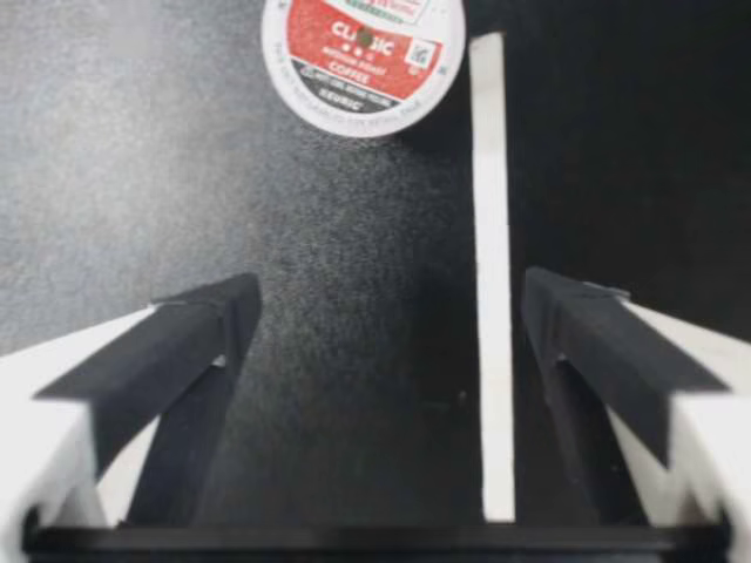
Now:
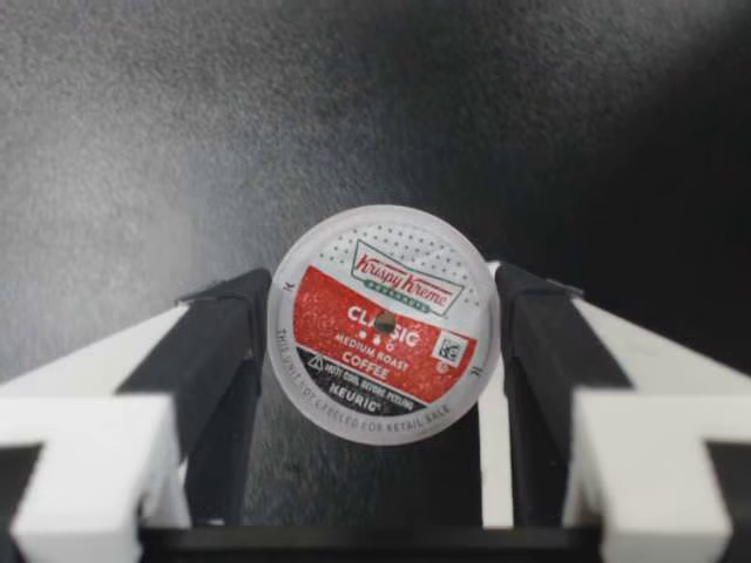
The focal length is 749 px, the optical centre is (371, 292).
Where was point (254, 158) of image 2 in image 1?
out of view
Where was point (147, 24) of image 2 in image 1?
out of view
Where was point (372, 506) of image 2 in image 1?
[366, 300]
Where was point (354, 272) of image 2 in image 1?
out of view
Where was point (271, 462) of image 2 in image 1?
[260, 257]
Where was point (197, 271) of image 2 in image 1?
[171, 52]
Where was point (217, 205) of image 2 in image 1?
out of view
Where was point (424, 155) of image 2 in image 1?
out of view
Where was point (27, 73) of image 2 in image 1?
out of view
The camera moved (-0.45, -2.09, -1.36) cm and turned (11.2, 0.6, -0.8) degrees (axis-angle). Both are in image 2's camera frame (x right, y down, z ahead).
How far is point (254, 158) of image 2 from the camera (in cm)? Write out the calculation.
Same point in image 1: out of view, so can't triangulate
Depth ~ 24.7 cm
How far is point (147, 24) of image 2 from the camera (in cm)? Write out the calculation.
Same point in image 1: out of view, so can't triangulate
Depth ~ 25.5 cm
